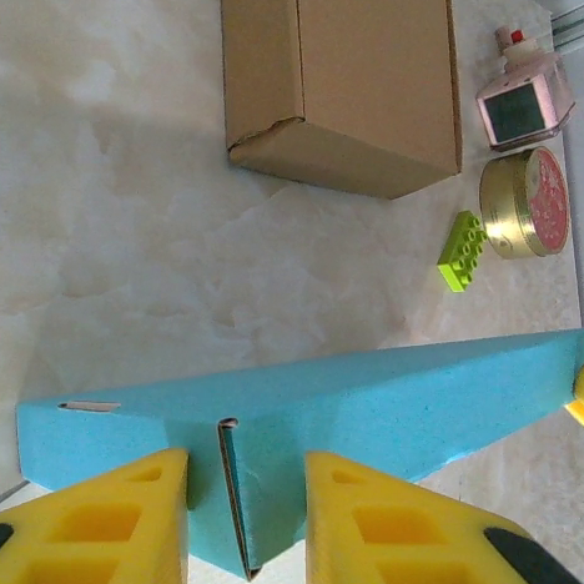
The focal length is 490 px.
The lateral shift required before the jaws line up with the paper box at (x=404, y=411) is 4 centimetres right.
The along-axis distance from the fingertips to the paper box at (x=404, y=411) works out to 3 centimetres.
